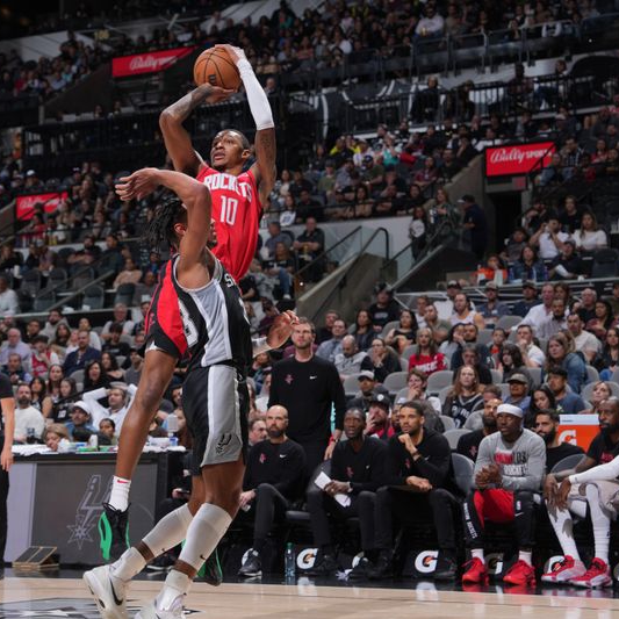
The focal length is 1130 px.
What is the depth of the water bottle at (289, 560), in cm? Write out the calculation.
Endpoints: (290, 542), (290, 583)
True span ≈ 37.3 cm
Span in pixels = 583 - 542 = 41 px
Distance from the camera = focal length * true span / span in pixels = 1130 * 37.3 / 41 = 1028.0 cm
